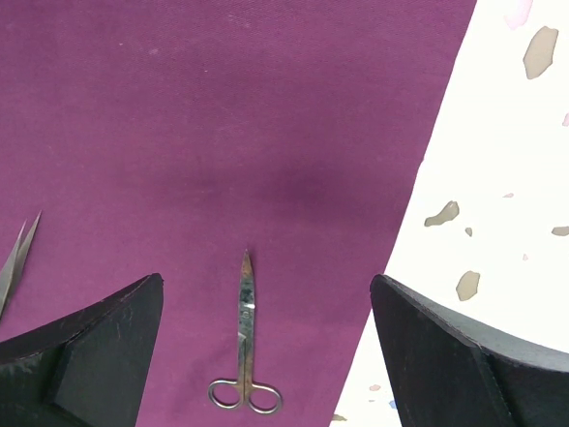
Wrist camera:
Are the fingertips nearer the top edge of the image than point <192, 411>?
Yes.
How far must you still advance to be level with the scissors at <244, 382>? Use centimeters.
1.0 cm from the fingertips.
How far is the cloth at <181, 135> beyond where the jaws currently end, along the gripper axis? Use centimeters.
Close to 8.5 cm.
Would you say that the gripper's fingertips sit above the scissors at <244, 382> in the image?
Yes.
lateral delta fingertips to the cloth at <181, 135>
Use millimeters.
45 mm to the left, roughly.
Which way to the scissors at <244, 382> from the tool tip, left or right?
Left!
